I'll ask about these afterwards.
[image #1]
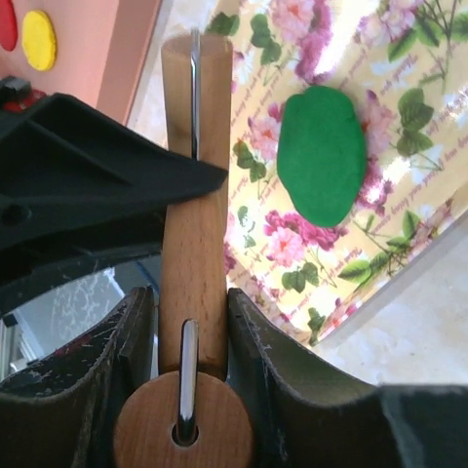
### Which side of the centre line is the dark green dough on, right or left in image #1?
Right

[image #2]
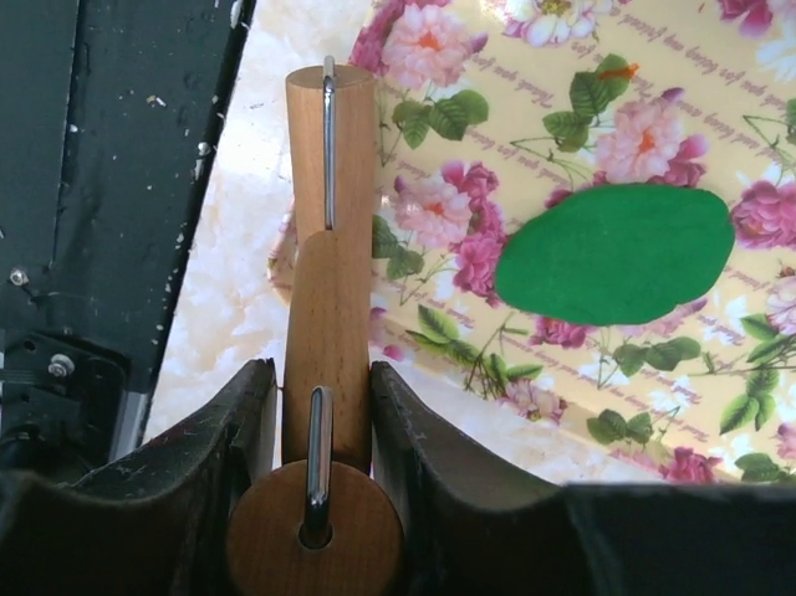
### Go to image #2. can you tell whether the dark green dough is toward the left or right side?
Right

